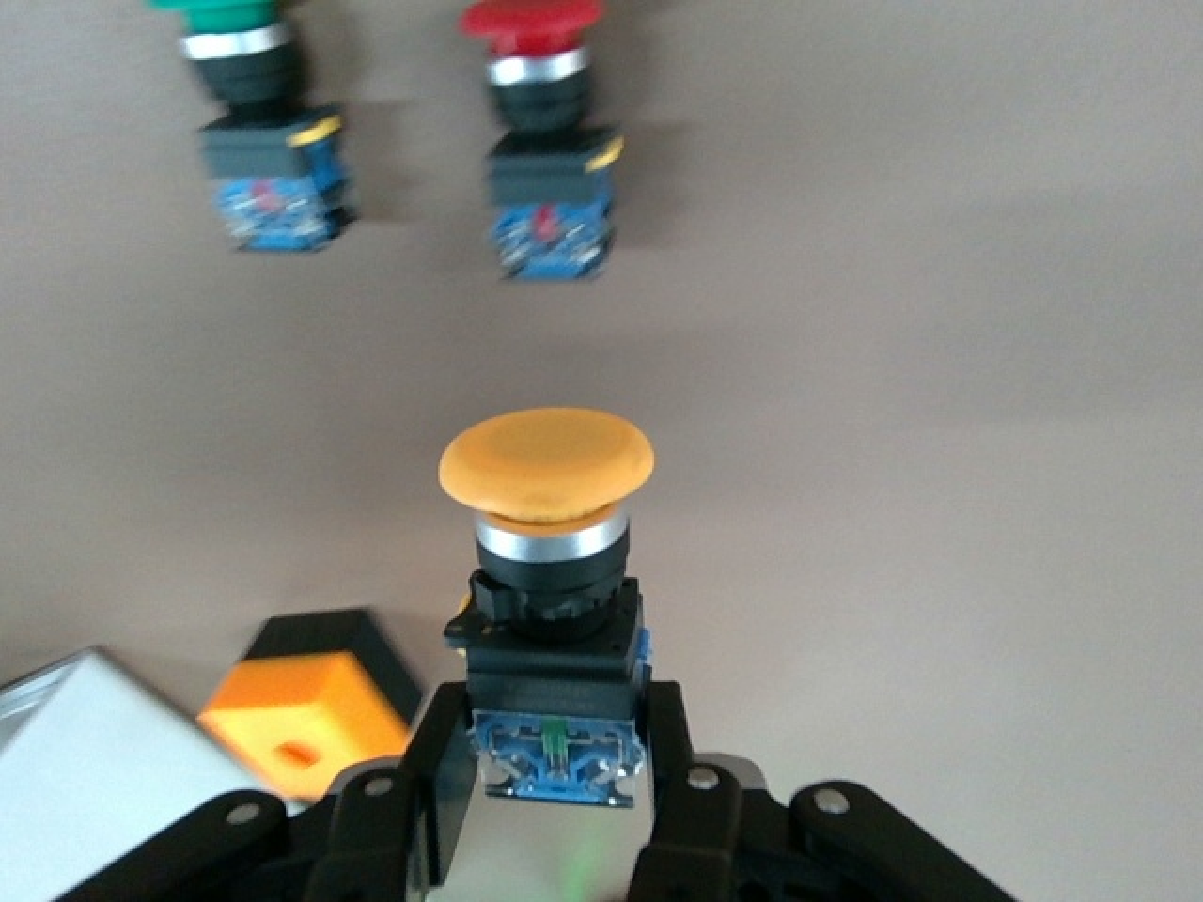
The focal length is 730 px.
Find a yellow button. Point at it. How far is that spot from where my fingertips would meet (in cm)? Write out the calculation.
Where the fingertips would meet: at (557, 718), depth: about 16.4 cm
Yellow button: at (546, 465), depth: about 13.1 cm
Ahead = object depth - fingertip depth = 13.1 - 16.4 = -3.3 cm
Right of the fingertips: about 0.0 cm
Down from the fingertips: about -5.8 cm
Distance = sqrt(ahead^2 + right^2 + down^2) = sqrt((-3.3)^2 + 0.0^2 + (-5.8)^2) = 6.7 cm
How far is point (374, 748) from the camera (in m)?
0.381
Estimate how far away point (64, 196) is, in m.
0.276
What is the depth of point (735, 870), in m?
0.094
